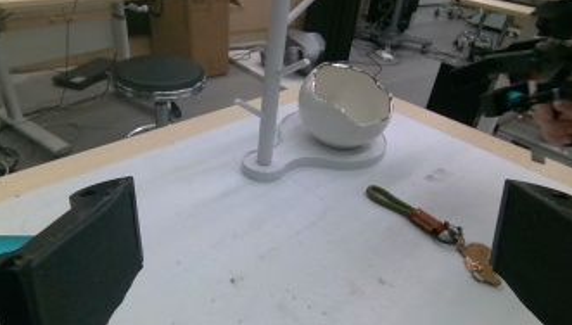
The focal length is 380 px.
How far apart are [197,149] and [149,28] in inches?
90.83

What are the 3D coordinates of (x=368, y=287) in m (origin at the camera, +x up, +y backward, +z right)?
(-0.122, -0.362, 0.080)

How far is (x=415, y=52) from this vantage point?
374.4cm

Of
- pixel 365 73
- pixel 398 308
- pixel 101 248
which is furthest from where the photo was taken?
pixel 365 73

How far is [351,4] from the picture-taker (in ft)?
5.670

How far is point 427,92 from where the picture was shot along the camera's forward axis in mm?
2862

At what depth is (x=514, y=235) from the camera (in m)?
0.087

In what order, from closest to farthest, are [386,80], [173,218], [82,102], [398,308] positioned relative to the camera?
[398,308] < [173,218] < [82,102] < [386,80]

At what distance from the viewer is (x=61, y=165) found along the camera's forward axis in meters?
0.476

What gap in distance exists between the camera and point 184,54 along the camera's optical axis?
2379 mm

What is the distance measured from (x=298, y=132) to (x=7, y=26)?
66.37 inches

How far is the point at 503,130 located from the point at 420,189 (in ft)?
7.332

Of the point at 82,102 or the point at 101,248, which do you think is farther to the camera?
the point at 82,102

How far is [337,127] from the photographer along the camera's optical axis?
0.506 metres

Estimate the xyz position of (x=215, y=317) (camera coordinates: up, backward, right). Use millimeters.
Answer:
(-133, -317, -61)

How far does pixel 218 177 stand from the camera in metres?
0.486

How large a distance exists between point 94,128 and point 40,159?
32.7 centimetres

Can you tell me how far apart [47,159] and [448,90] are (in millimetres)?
2141

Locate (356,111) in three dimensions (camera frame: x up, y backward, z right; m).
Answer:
(0.078, -0.581, 0.108)

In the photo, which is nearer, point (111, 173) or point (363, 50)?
point (111, 173)

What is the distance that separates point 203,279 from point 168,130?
11.65 inches

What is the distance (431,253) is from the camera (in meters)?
0.412

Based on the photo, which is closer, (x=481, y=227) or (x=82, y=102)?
(x=481, y=227)
